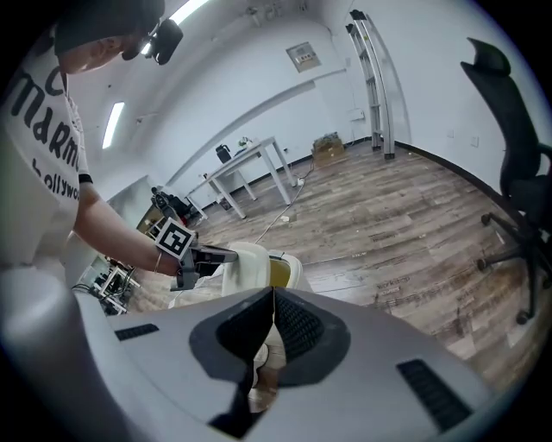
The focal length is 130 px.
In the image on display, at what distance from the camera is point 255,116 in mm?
2210

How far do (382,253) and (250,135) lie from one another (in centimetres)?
300.8

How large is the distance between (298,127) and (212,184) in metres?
2.66

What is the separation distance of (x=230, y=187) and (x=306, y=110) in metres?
2.57

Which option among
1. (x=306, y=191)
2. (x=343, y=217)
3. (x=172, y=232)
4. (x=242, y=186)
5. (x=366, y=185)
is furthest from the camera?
(x=242, y=186)

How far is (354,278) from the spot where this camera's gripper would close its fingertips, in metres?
0.71

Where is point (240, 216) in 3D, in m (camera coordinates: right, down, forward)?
(-0.543, -0.111, 2.013)

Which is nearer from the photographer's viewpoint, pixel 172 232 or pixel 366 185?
pixel 172 232

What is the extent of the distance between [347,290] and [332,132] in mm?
2851

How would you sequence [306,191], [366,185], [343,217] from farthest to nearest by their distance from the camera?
[306,191] > [366,185] > [343,217]

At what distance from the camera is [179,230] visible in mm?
234

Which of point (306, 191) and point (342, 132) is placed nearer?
point (306, 191)

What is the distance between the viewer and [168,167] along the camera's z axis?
3066mm

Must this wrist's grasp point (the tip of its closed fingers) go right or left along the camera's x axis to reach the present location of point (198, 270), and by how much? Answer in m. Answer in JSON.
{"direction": "left", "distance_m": 0.186}

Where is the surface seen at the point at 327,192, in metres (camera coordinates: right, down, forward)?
(0.580, -0.344, 1.360)

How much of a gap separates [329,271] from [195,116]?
3708mm

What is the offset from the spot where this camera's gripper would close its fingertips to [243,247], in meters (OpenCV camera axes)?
(-0.079, 0.014, 0.248)

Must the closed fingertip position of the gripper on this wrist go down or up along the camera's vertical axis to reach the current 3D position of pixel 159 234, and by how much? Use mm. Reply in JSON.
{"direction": "up", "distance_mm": 31}

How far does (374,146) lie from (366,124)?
0.89 meters

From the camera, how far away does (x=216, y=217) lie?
104.13 inches

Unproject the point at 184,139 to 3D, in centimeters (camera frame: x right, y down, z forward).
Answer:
(-224.9, -208.6, 252.8)

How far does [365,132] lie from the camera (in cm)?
202.8

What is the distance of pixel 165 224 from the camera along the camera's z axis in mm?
219

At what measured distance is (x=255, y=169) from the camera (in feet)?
9.88

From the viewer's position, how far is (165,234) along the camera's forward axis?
0.22 meters

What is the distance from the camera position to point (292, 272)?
0.38 metres
